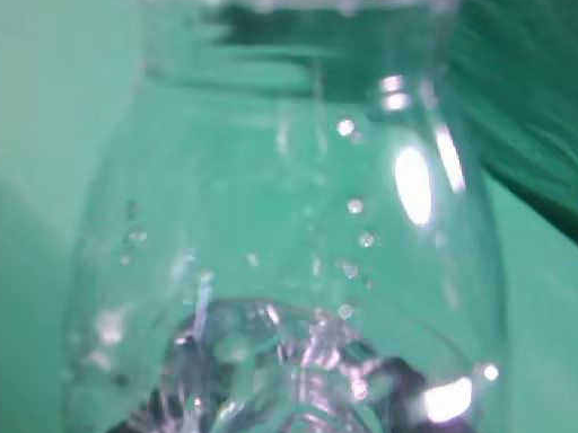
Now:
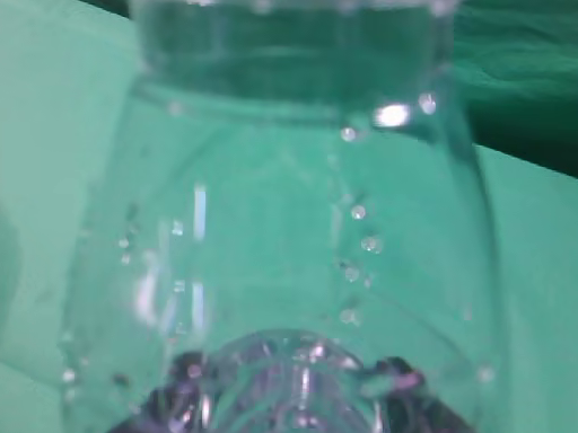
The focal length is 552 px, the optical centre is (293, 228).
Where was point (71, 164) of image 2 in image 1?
[156, 204]
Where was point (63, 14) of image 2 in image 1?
out of view
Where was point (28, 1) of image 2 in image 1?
out of view
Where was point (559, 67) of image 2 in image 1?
out of view
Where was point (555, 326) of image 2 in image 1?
out of view
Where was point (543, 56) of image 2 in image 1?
out of view
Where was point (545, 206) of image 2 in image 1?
out of view
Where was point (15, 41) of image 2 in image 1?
out of view
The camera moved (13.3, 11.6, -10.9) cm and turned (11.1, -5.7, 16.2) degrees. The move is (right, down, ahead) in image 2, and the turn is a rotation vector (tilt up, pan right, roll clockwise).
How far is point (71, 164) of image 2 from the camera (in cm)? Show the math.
Same point in image 1: (156, 204)
Lens distortion: small
Without the rotation = (156, 204) rotated by (-11.1, 5.7, -16.2) degrees = (225, 341)
Disparity in y = 341 − 164 = 177 px
Pixels from centre = 341 − 228 = 113 px
Depth = (focal length × move down − pixels from centre × move ahead) / disparity = (552 × 11.6 − 113 × (-10.9)) / 177 = (6403.2 − (-1231.7)) / 177 = 7634.9 / 177 = 43.1 cm
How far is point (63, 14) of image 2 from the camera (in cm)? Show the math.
Same point in image 1: out of view, so can't triangulate
Depth ≈ 59.0 cm
